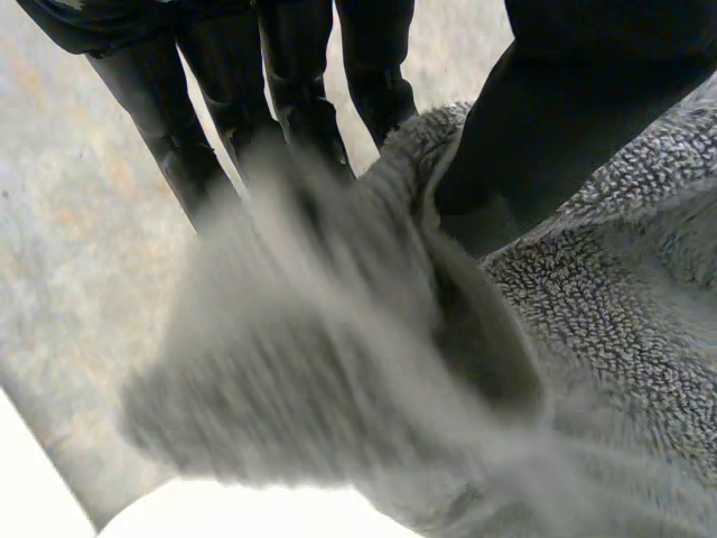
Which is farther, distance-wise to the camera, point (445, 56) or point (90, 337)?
point (445, 56)

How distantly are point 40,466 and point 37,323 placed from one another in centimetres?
19.4

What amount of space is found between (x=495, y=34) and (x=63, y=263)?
0.799m

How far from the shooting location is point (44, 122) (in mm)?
595

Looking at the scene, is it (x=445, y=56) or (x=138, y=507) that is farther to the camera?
(x=445, y=56)

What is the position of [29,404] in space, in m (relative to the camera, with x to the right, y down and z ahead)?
(-0.459, 0.183, 0.606)

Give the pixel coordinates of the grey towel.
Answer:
(583, 315)

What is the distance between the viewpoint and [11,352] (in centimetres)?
59.7

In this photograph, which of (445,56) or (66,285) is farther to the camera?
(445,56)

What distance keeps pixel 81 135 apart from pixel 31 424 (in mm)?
410

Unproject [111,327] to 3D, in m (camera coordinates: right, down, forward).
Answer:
(-0.359, 0.079, 0.632)

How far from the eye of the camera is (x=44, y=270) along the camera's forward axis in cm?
60.4

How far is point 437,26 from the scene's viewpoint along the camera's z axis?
752 millimetres

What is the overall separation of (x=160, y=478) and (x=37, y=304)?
0.309 meters

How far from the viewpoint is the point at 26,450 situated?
58.5cm

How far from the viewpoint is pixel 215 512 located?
0.505m

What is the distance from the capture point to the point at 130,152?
62.7 centimetres

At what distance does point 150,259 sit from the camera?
0.642m
